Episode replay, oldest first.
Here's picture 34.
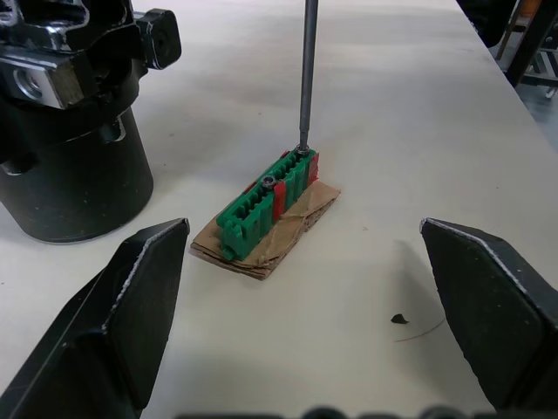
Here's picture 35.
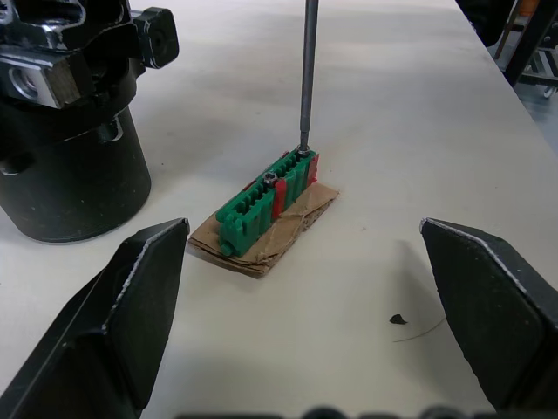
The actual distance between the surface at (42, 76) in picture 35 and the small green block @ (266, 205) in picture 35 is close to six centimetres.
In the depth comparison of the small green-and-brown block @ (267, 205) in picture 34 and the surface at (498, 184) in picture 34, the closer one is the small green-and-brown block @ (267, 205) in picture 34.
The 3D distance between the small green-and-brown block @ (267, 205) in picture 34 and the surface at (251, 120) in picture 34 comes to eight centimetres.
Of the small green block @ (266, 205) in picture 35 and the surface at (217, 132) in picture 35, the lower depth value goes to the small green block @ (266, 205) in picture 35.
